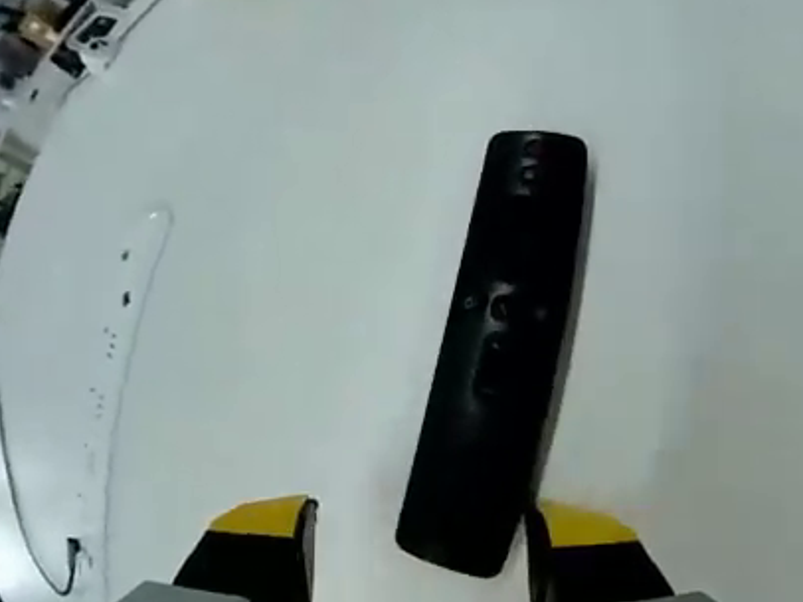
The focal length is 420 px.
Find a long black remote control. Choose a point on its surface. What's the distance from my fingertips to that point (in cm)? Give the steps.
Where the fingertips would meet: at (419, 455), depth ≈ 12.4 cm
Long black remote control: at (469, 486), depth ≈ 11.9 cm
Ahead = object depth − fingertip depth = 11.9 − 12.4 = -0.5 cm
Right of the fingertips ≈ 1.6 cm
Down from the fingertips ≈ 0.9 cm
Straight-line distance = √(ahead² + right² + down²) = √((-0.5)² + 1.6² + 0.9²) = 1.9 cm
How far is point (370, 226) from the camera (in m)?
0.169
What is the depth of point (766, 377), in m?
0.105
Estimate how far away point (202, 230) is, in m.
0.207
